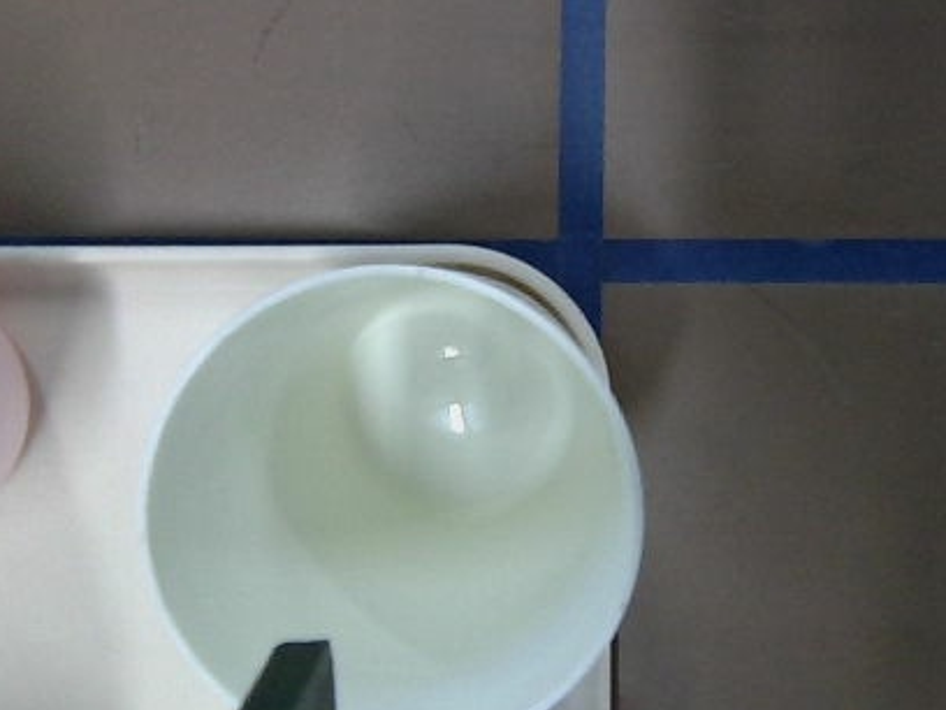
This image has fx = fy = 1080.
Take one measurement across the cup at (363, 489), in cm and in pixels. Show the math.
Physical size ≈ 7.6 cm
Edge pixels: (180, 390), (614, 625)
Size in pixels = √((614 - 180)² + (625 - 390)²) = 494 px
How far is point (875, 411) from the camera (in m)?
0.244
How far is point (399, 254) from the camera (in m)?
0.237
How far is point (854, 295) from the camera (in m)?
0.241
